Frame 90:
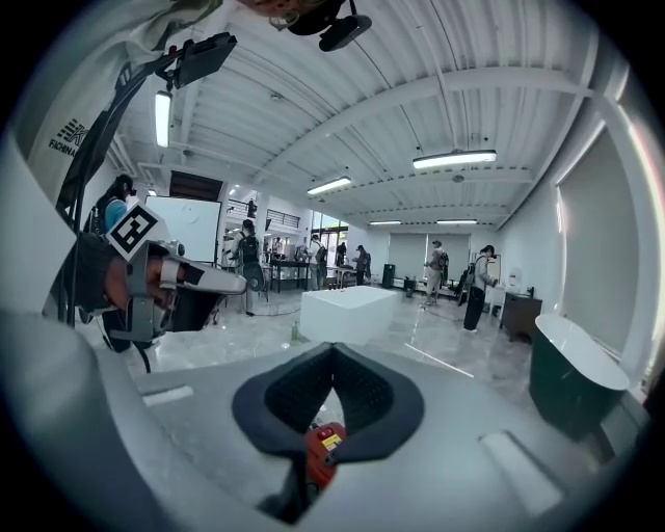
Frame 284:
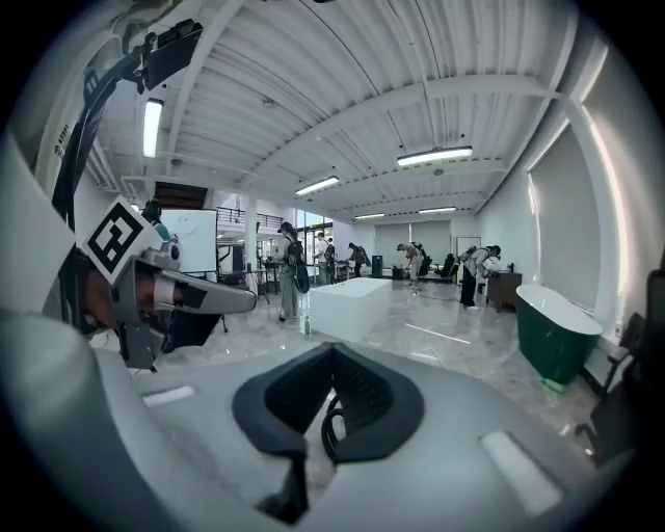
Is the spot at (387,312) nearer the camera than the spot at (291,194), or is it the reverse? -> The spot at (387,312)
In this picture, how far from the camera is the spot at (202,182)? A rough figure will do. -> 2.5 m
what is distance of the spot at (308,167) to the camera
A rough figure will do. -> 3.0 m
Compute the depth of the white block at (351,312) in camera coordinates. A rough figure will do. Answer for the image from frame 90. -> 1.5 m
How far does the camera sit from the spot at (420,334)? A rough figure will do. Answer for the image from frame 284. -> 1.8 m
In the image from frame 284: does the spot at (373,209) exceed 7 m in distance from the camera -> No
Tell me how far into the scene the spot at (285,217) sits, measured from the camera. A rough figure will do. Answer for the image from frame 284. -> 5.3 m
